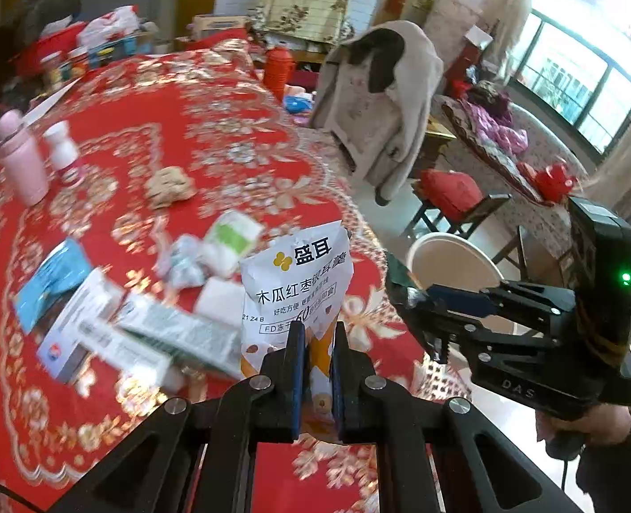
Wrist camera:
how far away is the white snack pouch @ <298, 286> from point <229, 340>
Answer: around 0.094 m
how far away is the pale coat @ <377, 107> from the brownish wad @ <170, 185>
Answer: around 0.695 m
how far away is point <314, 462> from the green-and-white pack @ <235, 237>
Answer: around 0.237 m
